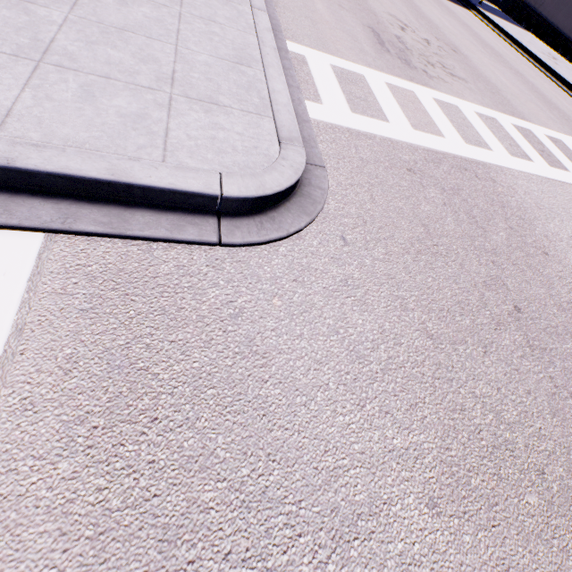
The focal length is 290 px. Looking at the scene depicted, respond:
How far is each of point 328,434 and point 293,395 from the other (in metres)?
0.38

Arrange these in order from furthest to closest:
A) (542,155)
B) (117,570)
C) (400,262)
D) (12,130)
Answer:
(542,155) > (400,262) > (12,130) > (117,570)

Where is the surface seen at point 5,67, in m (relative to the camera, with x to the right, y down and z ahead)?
(-2.68, -2.09, 2.74)

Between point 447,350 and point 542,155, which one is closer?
point 447,350

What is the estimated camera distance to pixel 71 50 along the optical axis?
3.19 meters

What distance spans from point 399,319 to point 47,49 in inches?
186

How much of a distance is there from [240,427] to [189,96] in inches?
143

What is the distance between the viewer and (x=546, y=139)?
26.8 ft

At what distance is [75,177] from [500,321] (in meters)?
4.63

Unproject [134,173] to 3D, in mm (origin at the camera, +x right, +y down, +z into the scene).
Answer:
(-1330, -985, 2512)

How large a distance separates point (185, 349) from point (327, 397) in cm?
118

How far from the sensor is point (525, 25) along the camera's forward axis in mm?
25281

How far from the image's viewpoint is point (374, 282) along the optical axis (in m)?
3.13

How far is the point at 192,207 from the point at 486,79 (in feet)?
39.9

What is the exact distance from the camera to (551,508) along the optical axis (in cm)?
239

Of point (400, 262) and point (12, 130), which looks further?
point (400, 262)

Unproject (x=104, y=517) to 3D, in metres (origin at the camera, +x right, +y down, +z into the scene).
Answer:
(-1.00, 1.27, 1.57)

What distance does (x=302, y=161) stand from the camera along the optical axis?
340 centimetres

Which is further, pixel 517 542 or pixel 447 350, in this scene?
pixel 447 350

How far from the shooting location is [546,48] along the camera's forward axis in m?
18.0

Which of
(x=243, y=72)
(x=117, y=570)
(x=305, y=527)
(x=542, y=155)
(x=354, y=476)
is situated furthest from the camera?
(x=542, y=155)

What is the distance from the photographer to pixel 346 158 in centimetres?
430

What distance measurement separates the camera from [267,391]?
2.19 m
